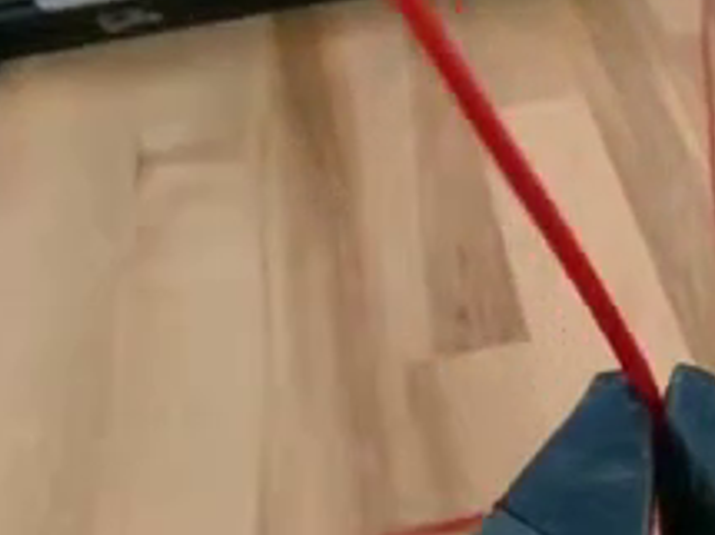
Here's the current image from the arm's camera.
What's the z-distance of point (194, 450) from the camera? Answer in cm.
34.1

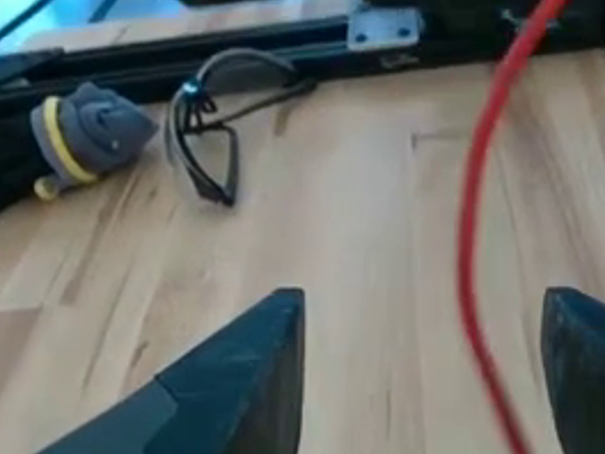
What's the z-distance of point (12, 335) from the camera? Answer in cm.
38.5

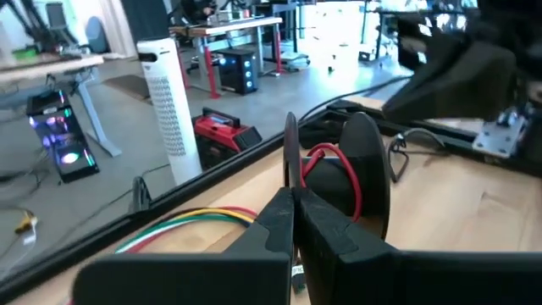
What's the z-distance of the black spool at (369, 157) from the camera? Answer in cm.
13.3

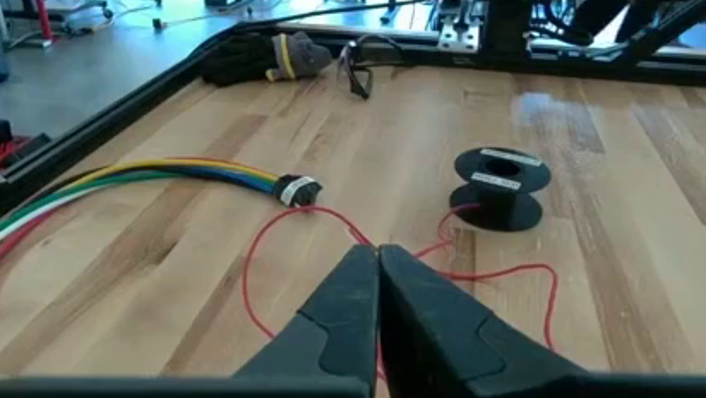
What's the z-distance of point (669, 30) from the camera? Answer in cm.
66.8

